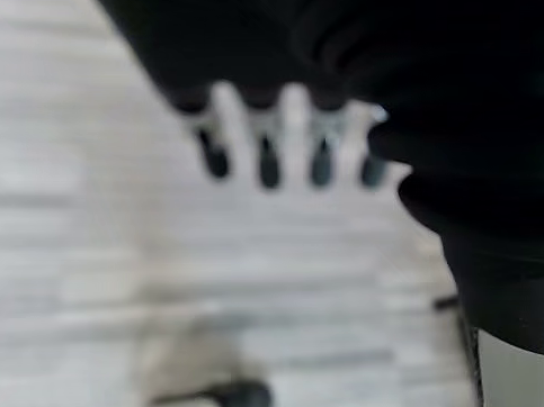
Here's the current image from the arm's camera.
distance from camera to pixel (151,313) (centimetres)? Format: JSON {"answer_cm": 57.7}
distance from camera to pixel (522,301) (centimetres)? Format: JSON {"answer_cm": 7.9}
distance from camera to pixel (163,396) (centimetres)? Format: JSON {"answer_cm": 51.8}
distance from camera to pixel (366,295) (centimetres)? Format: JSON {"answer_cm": 63.3}
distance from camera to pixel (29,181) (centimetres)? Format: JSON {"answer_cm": 66.9}
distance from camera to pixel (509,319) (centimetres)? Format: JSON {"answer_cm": 8.4}
